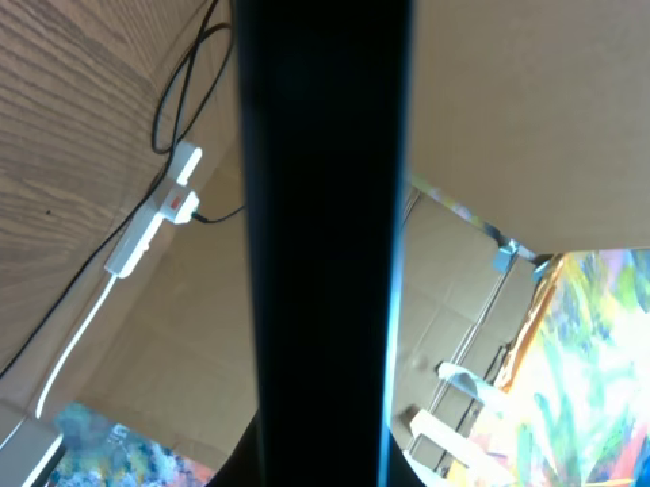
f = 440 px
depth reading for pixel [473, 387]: 110.2 cm.
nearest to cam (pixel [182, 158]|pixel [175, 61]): Pixel [175, 61].
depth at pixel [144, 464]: 99.6 cm.
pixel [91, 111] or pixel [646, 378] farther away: Pixel [646, 378].
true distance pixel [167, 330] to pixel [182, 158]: 54.5 cm.
